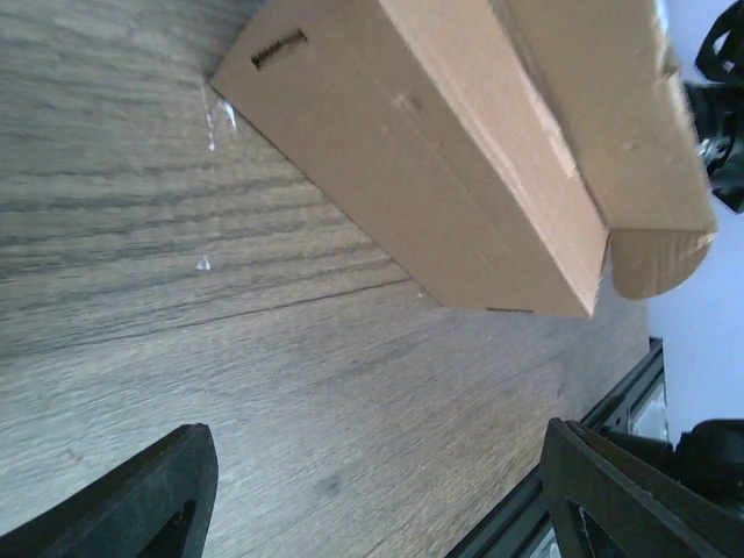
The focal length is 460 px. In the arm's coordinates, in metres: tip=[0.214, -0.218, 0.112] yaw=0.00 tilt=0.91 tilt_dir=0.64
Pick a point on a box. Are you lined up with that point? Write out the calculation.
Box: pixel (502, 140)
Where the gripper would land if lowered straight down: (176, 390)
Error right in the image ≈ 0.076 m
Error up in the image ≈ 0.089 m
Image right, in the arm's axes = (cos(yaw), sin(yaw)) = (cos(0.00), sin(0.00)) = (1.000, 0.000)
Image up, in the arm's axes = (-sin(yaw), cos(yaw)) = (0.000, 1.000)
Move = error right × image right + error up × image up = 0.076 × (1.000, 0.000) + 0.089 × (0.000, 1.000) = (0.076, 0.089) m
Target = tip + move = (0.214, -0.218) + (0.076, 0.089) = (0.290, -0.129) m
Length of the move = √(0.076² + 0.089²) = 0.117 m
Lined up (within 0.02 m)? 0.117 ≥ 0.02, so no
